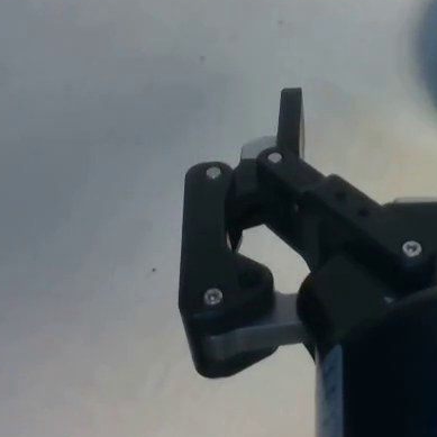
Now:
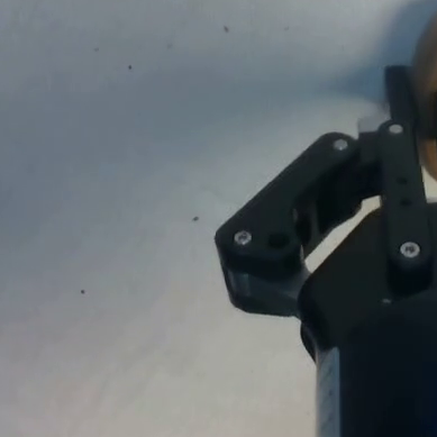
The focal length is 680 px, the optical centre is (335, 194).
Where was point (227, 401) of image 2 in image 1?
[285, 381]
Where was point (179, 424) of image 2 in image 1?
[241, 404]
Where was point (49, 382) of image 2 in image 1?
[127, 357]
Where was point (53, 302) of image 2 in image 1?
[134, 276]
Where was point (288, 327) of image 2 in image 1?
hidden
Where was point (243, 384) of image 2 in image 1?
[300, 363]
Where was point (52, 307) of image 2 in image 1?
[133, 280]
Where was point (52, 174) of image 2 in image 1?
[139, 151]
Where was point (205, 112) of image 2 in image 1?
[268, 92]
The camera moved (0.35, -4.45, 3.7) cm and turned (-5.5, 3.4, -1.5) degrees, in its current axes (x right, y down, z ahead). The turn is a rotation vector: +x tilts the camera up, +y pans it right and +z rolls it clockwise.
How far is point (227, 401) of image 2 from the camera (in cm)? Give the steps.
Same point in image 1: (285, 381)
Lens distortion: small
Corrected for the turn = (285, 381) rotated by (5.5, -3.4, 1.5) degrees = (242, 311)
Shift in y = 311 - 401 = -90 px
Pixels from centre = 311 - 194 = 117 px
Depth = (focal length * move down - pixels from centre * move ahead) / shift = (680 * (-4.45) - 117 * 3.7) / (-90) = (-3026 - 432.9) / (-90) = -3458.9 / (-90) = 38.4 cm
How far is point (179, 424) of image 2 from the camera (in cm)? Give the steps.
Same point in image 1: (241, 404)
Lens distortion: small
Corrected for the turn = (241, 404) rotated by (5.5, -3.4, 1.5) degrees = (198, 333)
Shift in y = 333 - 424 = -91 px
Pixels from centre = 333 - 194 = 139 px
Depth = (focal length * move down - pixels from centre * move ahead) / shift = (680 * (-4.45) - 139 * 3.7) / (-91) = (-3026 - 514.3) / (-91) = -3540.3 / (-91) = 38.9 cm
